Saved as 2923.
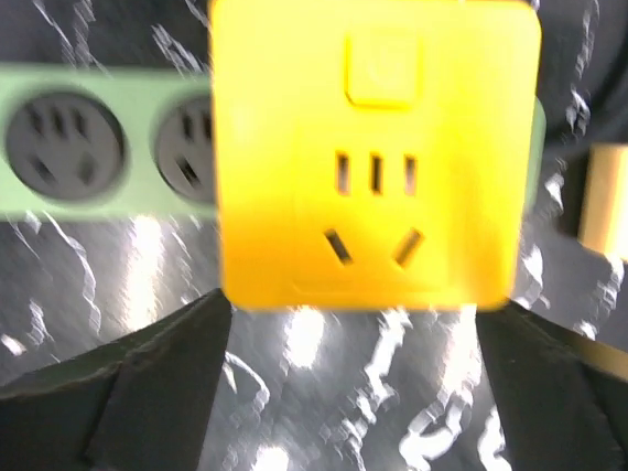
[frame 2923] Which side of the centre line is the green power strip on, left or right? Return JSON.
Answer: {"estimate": "left"}
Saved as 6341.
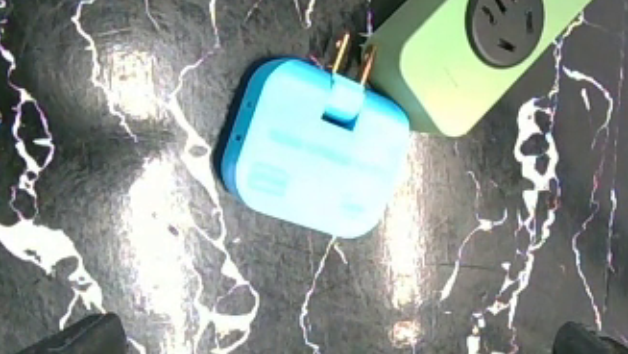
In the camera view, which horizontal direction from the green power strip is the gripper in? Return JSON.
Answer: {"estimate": "left"}
